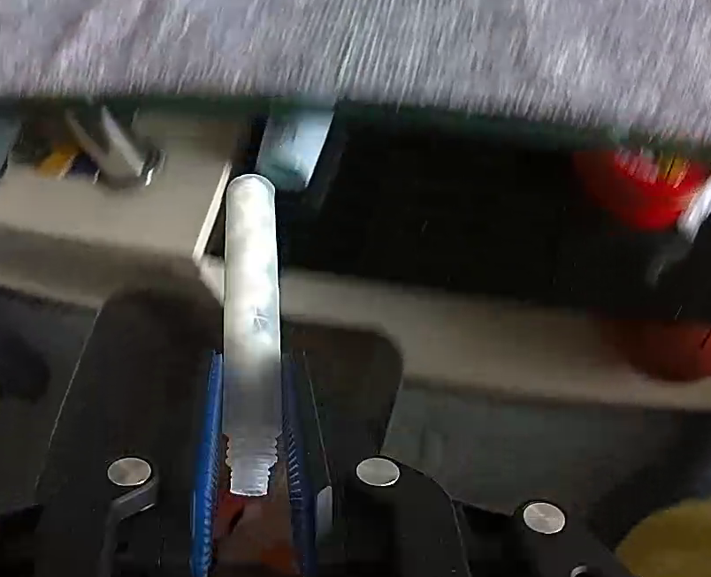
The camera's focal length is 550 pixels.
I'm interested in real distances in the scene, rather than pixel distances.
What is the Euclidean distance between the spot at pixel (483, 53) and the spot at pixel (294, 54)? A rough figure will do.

66 mm

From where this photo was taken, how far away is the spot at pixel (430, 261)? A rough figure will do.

332 mm

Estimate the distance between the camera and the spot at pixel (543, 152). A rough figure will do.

358 mm

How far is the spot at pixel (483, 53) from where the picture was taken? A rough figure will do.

168 mm

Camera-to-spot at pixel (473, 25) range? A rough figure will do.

175 mm

